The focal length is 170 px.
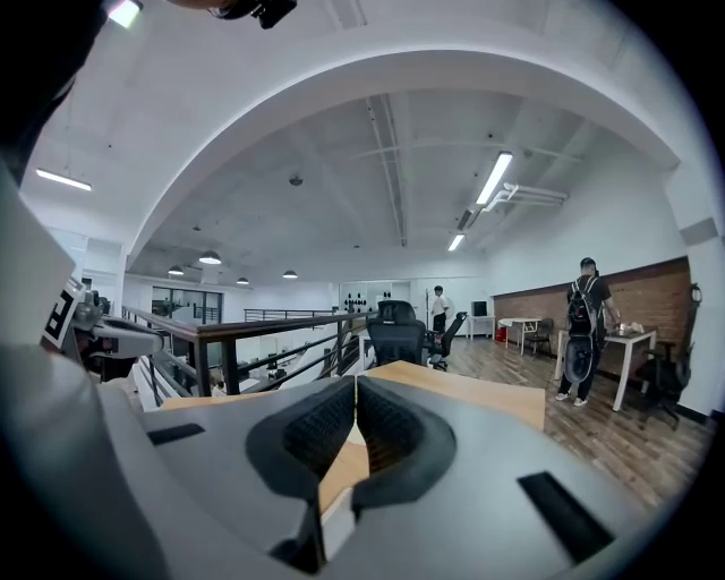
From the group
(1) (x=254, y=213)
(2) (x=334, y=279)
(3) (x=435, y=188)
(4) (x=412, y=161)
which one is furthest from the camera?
(2) (x=334, y=279)

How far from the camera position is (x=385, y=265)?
5403mm

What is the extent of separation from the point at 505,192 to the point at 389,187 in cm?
204.2

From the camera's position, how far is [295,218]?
13.013 ft

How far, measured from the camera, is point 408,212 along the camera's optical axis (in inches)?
148.24

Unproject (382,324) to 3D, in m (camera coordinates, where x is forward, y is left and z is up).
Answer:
(1.352, -0.190, -0.253)

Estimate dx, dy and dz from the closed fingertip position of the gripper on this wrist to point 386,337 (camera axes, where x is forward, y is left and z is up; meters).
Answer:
(1.266, -0.239, -0.308)

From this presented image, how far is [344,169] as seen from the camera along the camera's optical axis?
266.3 cm

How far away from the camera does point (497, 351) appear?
10.446 ft

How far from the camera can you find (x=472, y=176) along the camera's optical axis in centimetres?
244.4

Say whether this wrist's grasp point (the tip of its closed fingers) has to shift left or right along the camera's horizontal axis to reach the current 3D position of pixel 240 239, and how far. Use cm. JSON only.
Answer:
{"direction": "left", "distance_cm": 361.2}

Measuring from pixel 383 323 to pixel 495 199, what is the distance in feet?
9.42

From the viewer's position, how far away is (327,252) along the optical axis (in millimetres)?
5712

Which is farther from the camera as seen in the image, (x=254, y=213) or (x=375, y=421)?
(x=254, y=213)

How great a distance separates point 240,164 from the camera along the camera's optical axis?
7.014ft

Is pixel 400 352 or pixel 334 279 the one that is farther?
pixel 334 279

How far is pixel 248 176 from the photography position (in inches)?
95.55

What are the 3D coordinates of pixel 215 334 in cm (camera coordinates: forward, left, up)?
(61.5, 62.8, -18.3)

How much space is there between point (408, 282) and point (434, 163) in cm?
346.3

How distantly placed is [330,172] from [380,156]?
0.92 m

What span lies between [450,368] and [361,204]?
3.94 m

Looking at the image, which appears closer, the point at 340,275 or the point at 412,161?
the point at 412,161

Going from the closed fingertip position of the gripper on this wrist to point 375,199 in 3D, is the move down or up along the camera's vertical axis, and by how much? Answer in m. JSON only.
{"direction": "up", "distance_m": 2.154}

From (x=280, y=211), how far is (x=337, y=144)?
7.122 ft

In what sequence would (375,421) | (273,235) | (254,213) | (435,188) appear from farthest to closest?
(273,235) → (254,213) → (435,188) → (375,421)

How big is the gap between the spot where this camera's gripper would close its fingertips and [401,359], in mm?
1388

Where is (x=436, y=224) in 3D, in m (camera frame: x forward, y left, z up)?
(4.376, -2.192, 1.920)
